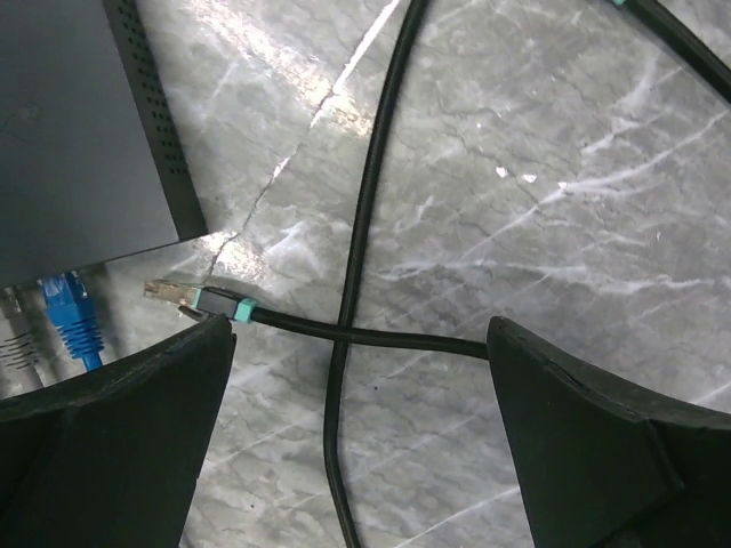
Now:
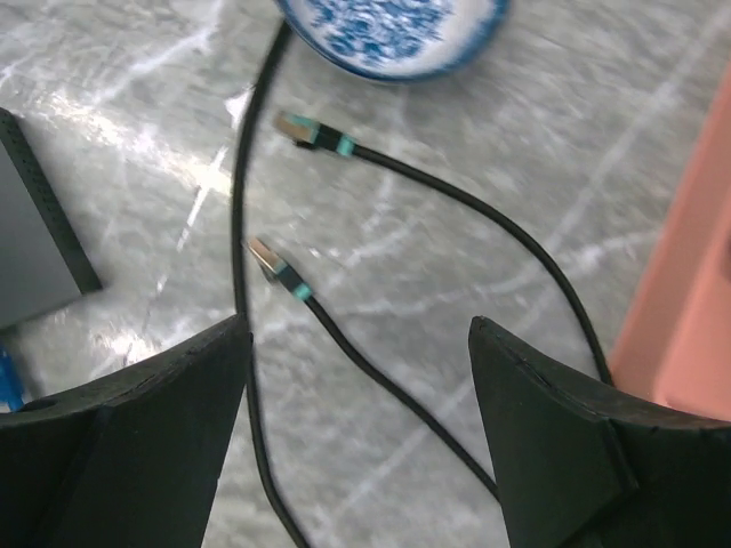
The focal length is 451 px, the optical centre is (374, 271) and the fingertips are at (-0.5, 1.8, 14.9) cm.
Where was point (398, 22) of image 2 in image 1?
out of view
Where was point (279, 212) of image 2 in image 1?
[464, 98]
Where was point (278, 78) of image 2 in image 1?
out of view
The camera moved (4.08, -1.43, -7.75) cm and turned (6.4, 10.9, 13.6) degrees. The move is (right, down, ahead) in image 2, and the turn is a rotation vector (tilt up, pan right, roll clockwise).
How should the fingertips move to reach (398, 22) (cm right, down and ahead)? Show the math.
Same point in image 1: out of view, so can't triangulate
Estimated depth ≈ 24.6 cm
Right of the camera ≈ 1.3 cm
Down from the camera ≈ -13.8 cm
From the fingertips = (right, down, depth) − fingertips = (1.3, -13.8, 24.6) − (-0.5, 1.8, 14.9) = (1.8, -15.6, 9.7) cm
Is that point where the fingertips would close? no
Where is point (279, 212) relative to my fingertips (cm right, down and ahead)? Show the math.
Same point in image 1: (464, 98)
Lens distortion: small
Corrected for the turn = (464, 98) rotated by (-6.4, -10.9, -13.6) degrees = (341, 149)
Disparity in y = 149 − 212 = -63 px
Pixels from centre = 149 − 271 = -122 px
Depth = (focal length × move down − pixels from centre × move ahead) ÷ disparity = (451 × (-1.43) − (-122) × (-7.75)) ÷ (-63) = (-644.93 − 945.5) ÷ (-63) = -1590.43 ÷ (-63) = 25.2 cm
Right of the camera = (x − centre x) × depth ÷ focal length = (279 − 374) × 25.2 ÷ 451 = -5.3 cm
Down from the camera = (y − centre y) × depth ÷ focal length = (212 − 271) × 25.2 ÷ 451 = -3.3 cm
From the fingertips = (right, down, depth) − fingertips = (-5.3, -3.3, 25.2) − (-0.5, 1.8, 14.9) = (-4.8, -5.1, 10.3) cm
Is that point where the fingertips would close? no
